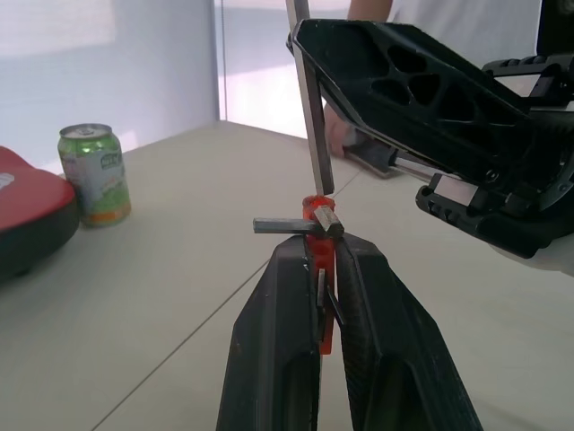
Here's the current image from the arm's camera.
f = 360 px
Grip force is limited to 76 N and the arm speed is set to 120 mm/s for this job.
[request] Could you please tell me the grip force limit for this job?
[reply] The grip force limit is 76 N.
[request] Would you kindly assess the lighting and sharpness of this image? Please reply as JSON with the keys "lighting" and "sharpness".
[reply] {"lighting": "bright, with washed-out patches in the background", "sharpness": "slightly soft overall"}
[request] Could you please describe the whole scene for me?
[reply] Two dark gripper fingers at the bottom of the view hold a small red object with metal pieces on it, above a pale table. Another dark gripper reaches in from the upper right, by a long metal bar that meets the red object. A green drink can and a rounded red and black object are on the left, in front of a pale, translucent-looking backdrop.
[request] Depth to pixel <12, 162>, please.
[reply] 0.419 m.
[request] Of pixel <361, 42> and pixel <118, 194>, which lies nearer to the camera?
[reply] Pixel <361, 42>.
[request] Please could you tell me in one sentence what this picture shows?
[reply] It shows two dark grippers working around a small red object and a metal bar above a pale table, with a green can in the background.
